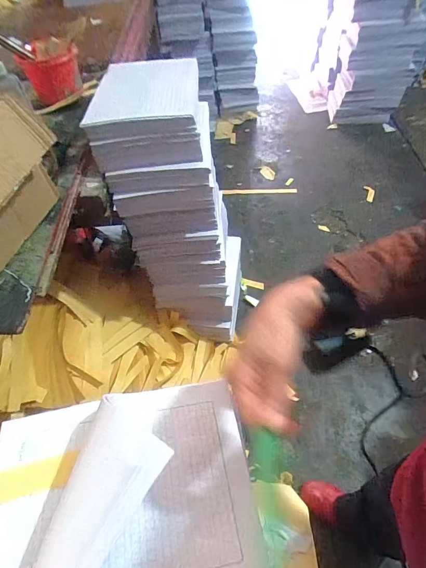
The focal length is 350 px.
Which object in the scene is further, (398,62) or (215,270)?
(398,62)

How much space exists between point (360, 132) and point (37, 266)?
8.145ft

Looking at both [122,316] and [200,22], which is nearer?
[122,316]

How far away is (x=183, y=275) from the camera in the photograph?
1202 millimetres

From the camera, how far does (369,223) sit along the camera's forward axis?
1871 millimetres

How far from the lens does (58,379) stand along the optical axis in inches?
41.49

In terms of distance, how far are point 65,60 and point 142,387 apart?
1066 mm

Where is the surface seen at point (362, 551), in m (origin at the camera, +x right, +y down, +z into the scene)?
(0.425, 0.761, 1.004)

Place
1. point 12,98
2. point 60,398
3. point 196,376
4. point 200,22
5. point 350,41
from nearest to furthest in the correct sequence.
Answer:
1. point 12,98
2. point 60,398
3. point 196,376
4. point 350,41
5. point 200,22

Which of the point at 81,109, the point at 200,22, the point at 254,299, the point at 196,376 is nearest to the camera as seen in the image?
the point at 81,109

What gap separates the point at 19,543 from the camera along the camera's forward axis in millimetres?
319

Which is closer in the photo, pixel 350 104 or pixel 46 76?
pixel 46 76

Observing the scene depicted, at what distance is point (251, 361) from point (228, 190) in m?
1.99

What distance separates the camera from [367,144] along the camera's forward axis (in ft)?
7.92

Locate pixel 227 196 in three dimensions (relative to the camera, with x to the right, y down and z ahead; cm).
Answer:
(9.0, -53.5, 215.4)

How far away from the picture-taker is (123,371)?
4.008 feet

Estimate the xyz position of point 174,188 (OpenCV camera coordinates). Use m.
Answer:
(-0.100, -0.247, 0.915)

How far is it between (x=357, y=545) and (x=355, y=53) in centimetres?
248.8

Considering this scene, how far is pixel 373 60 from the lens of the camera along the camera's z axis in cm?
226.8

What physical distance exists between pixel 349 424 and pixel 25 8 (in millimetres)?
2596

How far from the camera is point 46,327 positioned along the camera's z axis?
107.9 cm

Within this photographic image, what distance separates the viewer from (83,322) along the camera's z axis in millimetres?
1192

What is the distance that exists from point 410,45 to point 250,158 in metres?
1.21
